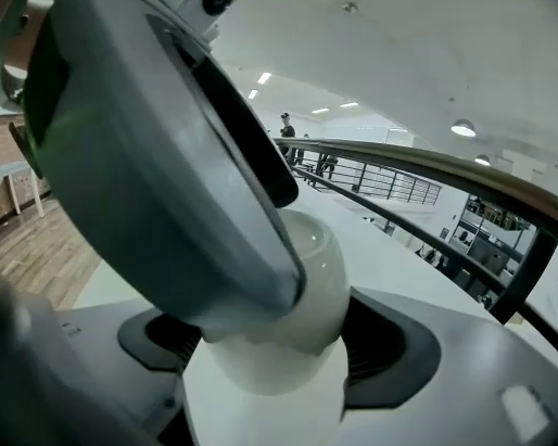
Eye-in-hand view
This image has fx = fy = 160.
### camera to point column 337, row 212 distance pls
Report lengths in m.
Point column 337, row 212 has a depth from the camera of 0.512 metres.

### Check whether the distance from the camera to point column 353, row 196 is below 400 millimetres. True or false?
False.

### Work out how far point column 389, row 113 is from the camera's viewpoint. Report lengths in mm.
The distance from the camera to point column 389, row 113 is 2693 millimetres.

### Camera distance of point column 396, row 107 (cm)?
From the viewpoint of this photo, point column 396, row 107 is 257.1 centimetres away.

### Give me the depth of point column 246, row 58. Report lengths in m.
From the viewpoint of this photo, point column 246, row 58 is 1.726 metres away.

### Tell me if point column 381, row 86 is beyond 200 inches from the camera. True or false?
False.

